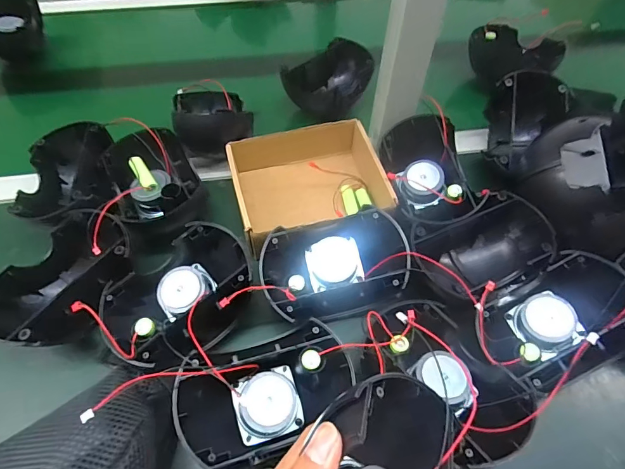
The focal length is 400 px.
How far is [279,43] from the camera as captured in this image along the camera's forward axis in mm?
876

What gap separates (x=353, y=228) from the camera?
0.389 metres

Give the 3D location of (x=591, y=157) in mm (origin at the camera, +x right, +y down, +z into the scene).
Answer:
(281, -78, 403)

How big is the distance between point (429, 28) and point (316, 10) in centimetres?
51.7

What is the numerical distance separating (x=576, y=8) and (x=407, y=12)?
3.017 ft

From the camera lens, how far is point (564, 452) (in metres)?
0.344

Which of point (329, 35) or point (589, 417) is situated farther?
point (329, 35)

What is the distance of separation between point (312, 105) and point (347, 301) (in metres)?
0.305

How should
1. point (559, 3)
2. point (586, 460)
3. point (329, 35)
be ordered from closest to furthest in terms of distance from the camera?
1. point (586, 460)
2. point (329, 35)
3. point (559, 3)

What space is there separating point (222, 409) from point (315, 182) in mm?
287

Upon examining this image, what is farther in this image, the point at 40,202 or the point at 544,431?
the point at 40,202

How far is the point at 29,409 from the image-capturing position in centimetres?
35.2

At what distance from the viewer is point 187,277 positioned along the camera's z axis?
36.9cm

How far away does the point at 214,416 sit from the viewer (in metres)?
0.326

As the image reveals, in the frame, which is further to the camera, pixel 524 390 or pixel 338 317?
pixel 338 317

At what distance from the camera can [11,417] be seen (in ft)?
1.145

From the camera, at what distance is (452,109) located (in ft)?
2.447

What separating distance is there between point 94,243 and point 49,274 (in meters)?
0.064

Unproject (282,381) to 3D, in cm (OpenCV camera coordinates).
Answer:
(-2.4, 11.8, 32.1)

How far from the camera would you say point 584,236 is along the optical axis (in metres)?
0.377

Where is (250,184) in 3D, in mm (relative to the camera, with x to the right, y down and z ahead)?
(-77, -62, 500)

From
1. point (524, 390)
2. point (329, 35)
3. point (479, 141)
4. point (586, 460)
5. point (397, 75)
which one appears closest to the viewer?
point (524, 390)
